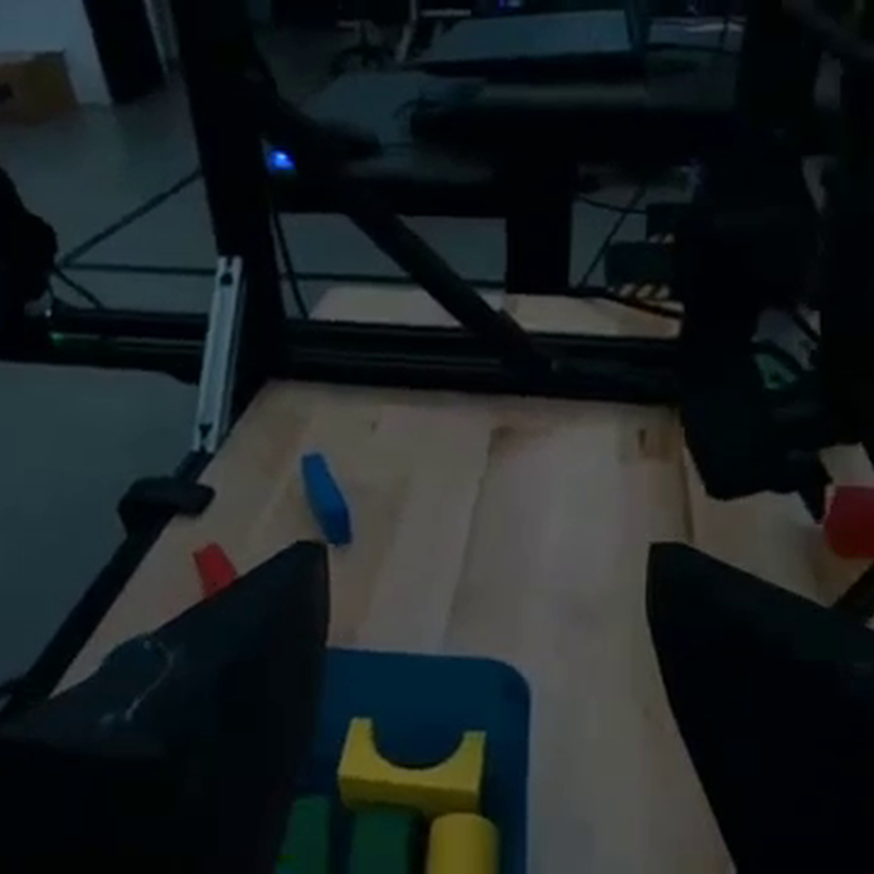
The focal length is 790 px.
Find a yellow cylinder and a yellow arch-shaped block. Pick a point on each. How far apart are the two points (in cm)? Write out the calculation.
Yellow cylinder: pixel (464, 836), depth ≈ 30.6 cm
Yellow arch-shaped block: pixel (438, 790), depth ≈ 32.4 cm
Gap in the image plane ≈ 1.4 cm
Depth gap = 32.4 - 30.6 = 1.8 cm
Total distance = √(gap in the image plane² + depth gap²) = √(1.4² + 1.8²) = 2.3 cm
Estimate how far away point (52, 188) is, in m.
3.886
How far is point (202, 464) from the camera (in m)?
0.569
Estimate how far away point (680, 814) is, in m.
0.342
